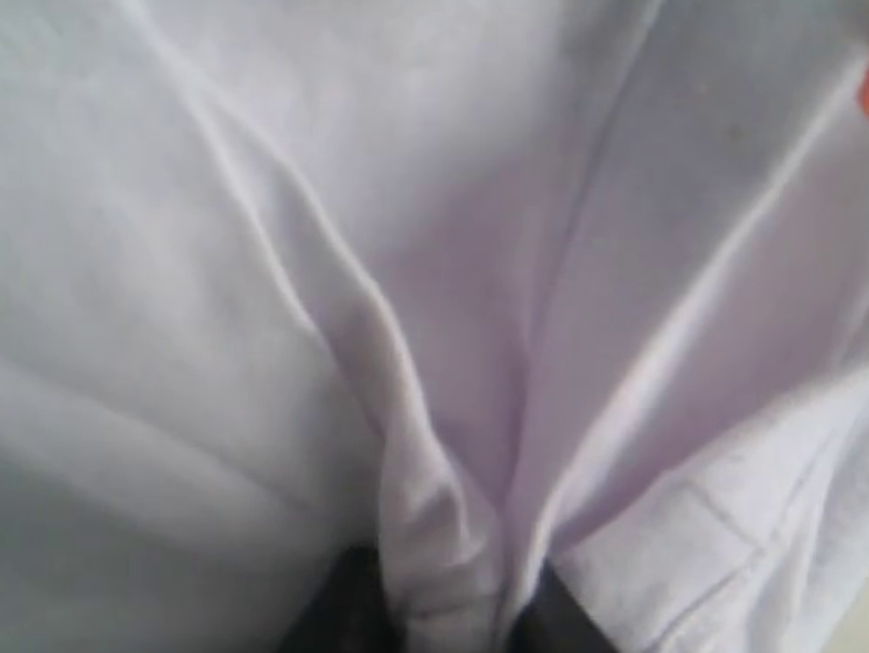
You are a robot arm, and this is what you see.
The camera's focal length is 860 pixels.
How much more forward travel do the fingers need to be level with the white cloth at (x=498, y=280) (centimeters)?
1.2
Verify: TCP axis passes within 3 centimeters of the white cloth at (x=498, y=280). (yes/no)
No
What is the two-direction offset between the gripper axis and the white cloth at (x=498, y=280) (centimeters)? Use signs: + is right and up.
0.7, 4.5
